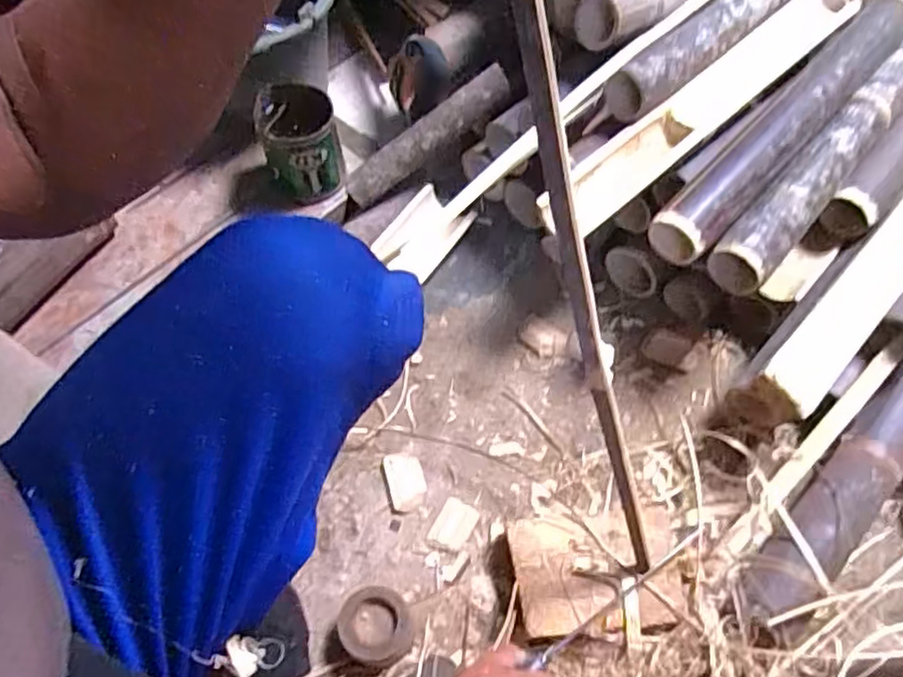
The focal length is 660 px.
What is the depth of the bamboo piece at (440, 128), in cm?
86.2
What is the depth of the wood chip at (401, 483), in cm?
76.1
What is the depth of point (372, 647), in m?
0.64
